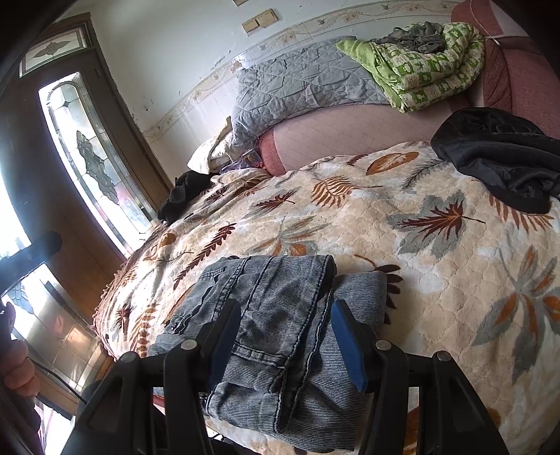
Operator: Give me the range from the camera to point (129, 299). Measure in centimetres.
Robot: 45.8cm.
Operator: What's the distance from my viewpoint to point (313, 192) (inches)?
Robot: 19.4in.
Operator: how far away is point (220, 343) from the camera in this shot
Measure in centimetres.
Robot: 8.0cm.
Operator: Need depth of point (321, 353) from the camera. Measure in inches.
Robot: 6.5in.
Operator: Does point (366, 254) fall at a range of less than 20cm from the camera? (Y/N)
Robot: N.
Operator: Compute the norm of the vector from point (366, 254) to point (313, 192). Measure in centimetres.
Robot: 26.3cm.
